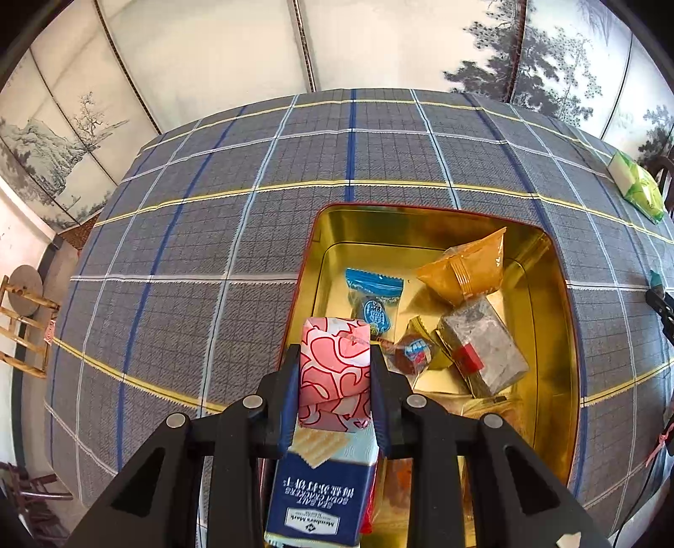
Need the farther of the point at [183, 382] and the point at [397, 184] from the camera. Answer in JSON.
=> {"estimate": "point at [397, 184]"}
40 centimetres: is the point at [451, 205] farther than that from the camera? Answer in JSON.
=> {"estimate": false}
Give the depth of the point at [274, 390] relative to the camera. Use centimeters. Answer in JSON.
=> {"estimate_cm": 8}
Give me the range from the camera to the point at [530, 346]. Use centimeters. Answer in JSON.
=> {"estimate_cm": 15}
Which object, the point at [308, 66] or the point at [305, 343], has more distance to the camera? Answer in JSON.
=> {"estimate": "point at [308, 66]"}
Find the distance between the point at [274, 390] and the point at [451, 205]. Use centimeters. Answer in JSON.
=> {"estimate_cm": 22}
